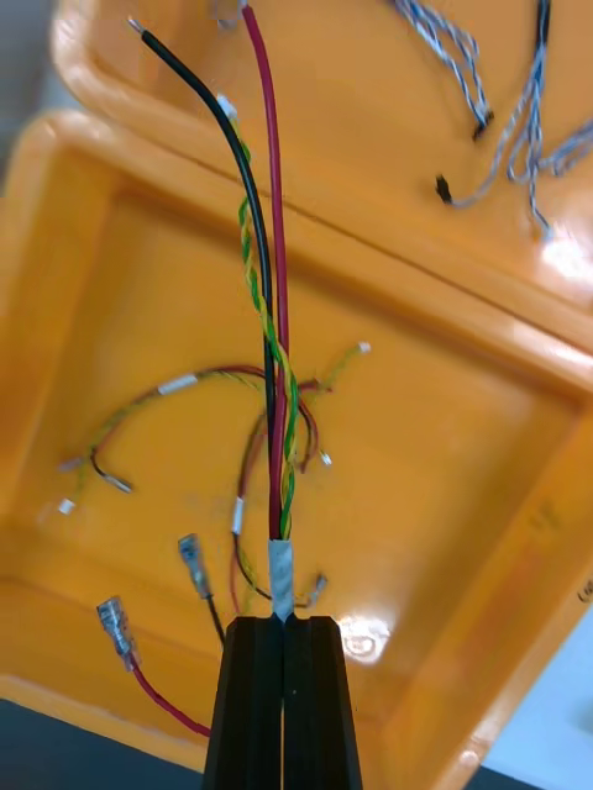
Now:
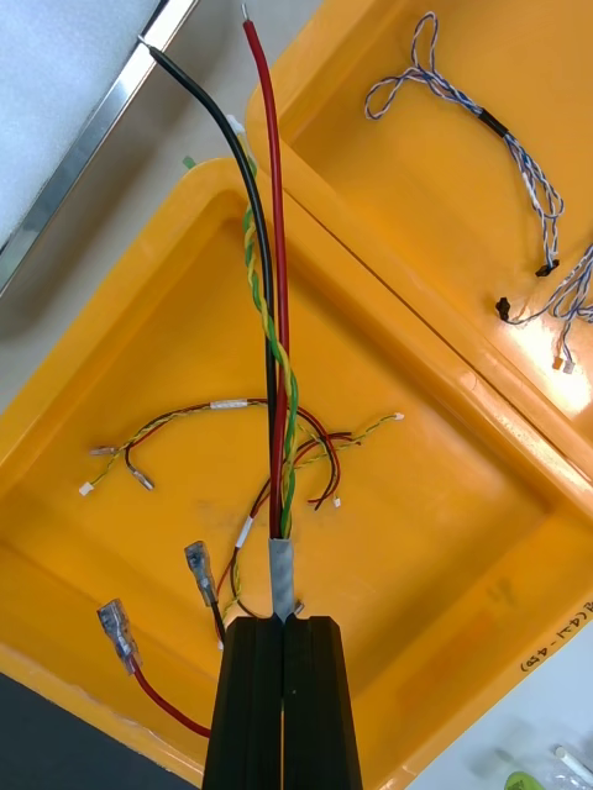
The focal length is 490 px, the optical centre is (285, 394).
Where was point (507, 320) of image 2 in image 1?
[452, 201]
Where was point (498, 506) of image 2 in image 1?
[515, 420]
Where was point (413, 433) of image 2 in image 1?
[387, 362]
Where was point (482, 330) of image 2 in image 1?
[431, 226]
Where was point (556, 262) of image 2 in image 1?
[490, 115]
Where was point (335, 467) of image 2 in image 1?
[310, 422]
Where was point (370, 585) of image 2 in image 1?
[393, 543]
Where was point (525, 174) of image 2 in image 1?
[421, 27]
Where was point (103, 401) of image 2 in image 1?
[56, 414]
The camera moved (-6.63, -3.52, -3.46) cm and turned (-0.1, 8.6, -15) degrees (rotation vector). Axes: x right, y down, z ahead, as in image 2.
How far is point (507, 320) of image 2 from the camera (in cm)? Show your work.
Same point in image 1: (452, 201)
Lens distortion: small
Corrected for the turn = (452, 201) rotated by (0.1, -8.6, 15) degrees = (416, 247)
Shift in x = 416 - 507 = -91 px
Pixels from centre = 416 - 285 = 131 px
Depth = (focal length * move right - pixels from centre * move ahead) / shift = (490 * (-6.63) - 131 * (-3.46)) / (-91) = (-3248.7 - (-453.26)) / (-91) = -2795.44 / (-91) = 30.7 cm
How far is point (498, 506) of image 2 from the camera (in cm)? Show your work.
Same point in image 1: (515, 420)
Lens distortion: small
Corrected for the turn = (515, 420) rotated by (0.1, -8.6, 15) degrees = (418, 464)
Shift in x = 418 - 498 = -80 px
Pixels from centre = 418 - 285 = 133 px
Depth = (focal length * move right - pixels from centre * move ahead) / shift = (490 * (-6.63) - 133 * (-3.46)) / (-80) = (-3248.7 - (-460.18)) / (-80) = -2788.52 / (-80) = 34.9 cm
